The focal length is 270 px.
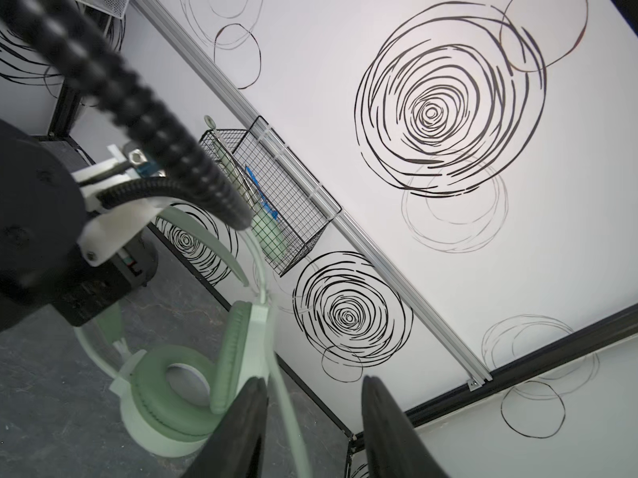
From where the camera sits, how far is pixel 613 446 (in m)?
0.440

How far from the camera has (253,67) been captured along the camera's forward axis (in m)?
0.577

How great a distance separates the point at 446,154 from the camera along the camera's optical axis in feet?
1.747

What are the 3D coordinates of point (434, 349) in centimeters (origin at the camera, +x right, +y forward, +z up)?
(29.0, 67.8, -26.2)

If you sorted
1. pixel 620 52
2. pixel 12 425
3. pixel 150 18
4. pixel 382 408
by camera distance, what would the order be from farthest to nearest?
pixel 150 18, pixel 620 52, pixel 12 425, pixel 382 408

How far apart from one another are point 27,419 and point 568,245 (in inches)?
37.47

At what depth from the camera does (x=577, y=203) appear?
1.649 ft

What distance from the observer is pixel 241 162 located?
62.2 centimetres

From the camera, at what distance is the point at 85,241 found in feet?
0.545

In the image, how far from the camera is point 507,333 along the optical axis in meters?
0.617

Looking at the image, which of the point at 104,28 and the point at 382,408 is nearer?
the point at 382,408

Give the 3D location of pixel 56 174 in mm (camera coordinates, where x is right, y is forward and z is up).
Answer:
(-103, 103, 24)

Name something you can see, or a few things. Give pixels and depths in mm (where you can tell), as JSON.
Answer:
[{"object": "mint green headphones", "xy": [172, 393], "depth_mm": 248}, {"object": "pale cable", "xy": [288, 414]}]

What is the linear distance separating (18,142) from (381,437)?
0.499 ft

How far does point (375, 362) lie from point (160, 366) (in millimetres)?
602

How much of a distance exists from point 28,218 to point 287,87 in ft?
1.863

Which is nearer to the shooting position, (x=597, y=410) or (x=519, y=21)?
(x=519, y=21)

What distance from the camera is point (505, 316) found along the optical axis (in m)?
0.606
